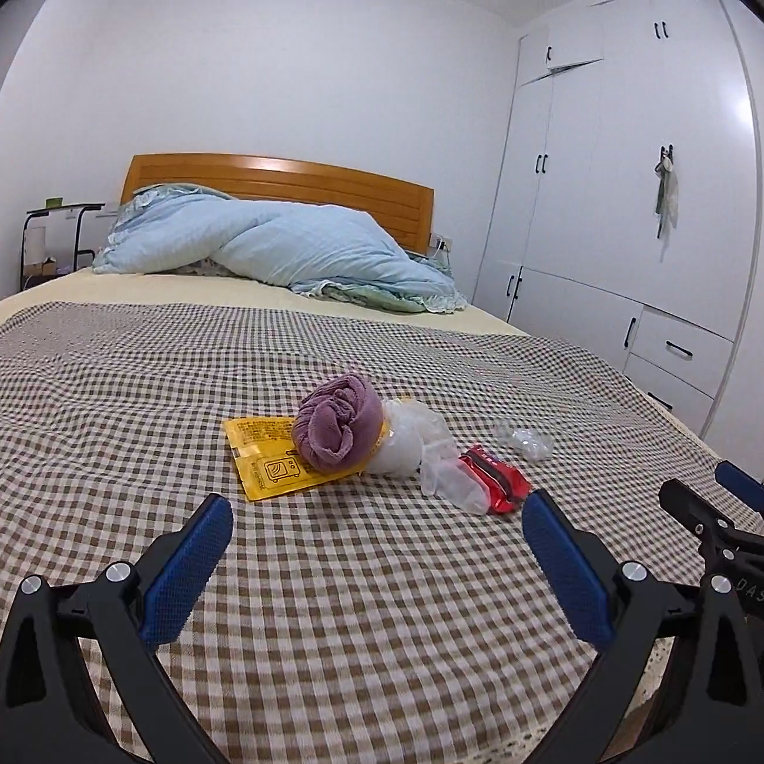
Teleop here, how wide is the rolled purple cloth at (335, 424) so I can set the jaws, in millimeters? around 76mm
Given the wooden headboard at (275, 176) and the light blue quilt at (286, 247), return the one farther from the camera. the wooden headboard
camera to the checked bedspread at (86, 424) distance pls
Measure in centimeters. around 26.6cm
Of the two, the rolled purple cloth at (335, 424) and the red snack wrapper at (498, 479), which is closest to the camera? the rolled purple cloth
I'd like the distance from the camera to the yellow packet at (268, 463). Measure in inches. around 10.8in
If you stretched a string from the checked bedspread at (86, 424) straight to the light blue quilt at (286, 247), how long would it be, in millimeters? around 975mm
